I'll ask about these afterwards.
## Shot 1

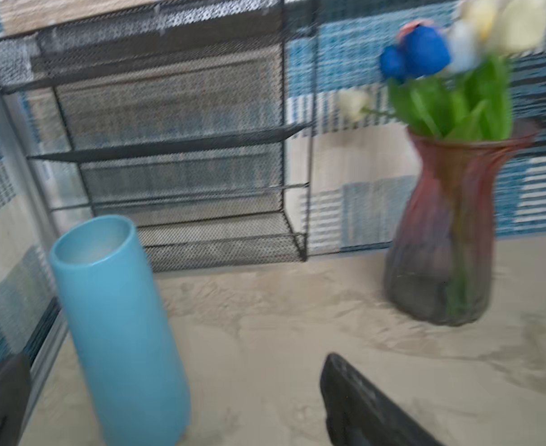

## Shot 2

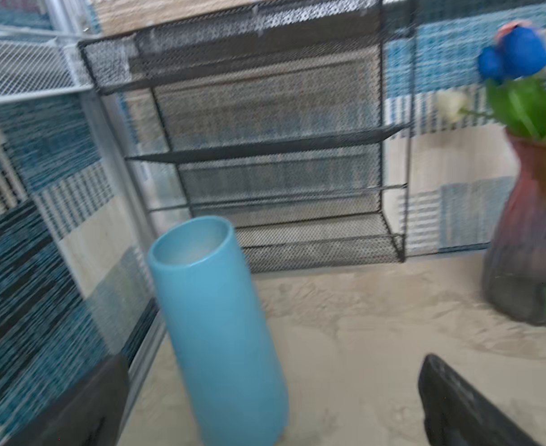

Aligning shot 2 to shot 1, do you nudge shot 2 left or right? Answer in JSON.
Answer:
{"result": "left"}
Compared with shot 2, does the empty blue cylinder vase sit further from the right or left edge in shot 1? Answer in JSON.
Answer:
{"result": "right"}
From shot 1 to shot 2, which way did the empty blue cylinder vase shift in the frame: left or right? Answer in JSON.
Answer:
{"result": "right"}
